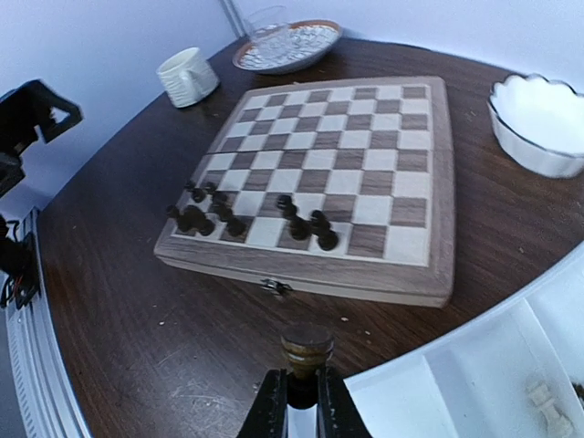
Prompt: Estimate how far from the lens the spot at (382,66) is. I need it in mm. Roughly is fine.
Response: 433 mm

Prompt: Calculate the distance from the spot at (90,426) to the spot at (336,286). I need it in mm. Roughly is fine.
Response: 302 mm

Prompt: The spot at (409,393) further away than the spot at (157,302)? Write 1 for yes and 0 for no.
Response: 0

